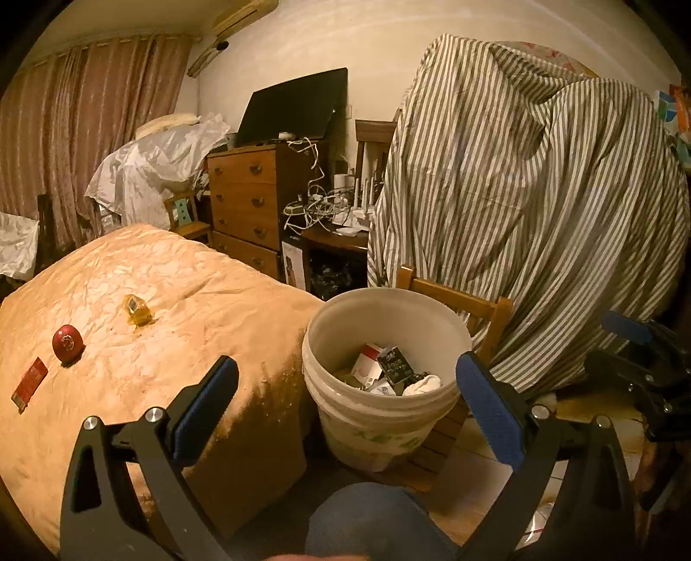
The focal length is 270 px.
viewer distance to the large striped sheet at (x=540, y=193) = 60.1 cm
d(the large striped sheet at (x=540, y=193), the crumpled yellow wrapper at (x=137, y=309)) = 104.2 cm
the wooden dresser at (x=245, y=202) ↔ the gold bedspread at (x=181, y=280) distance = 108.1 cm
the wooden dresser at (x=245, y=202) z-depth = 146.8 cm
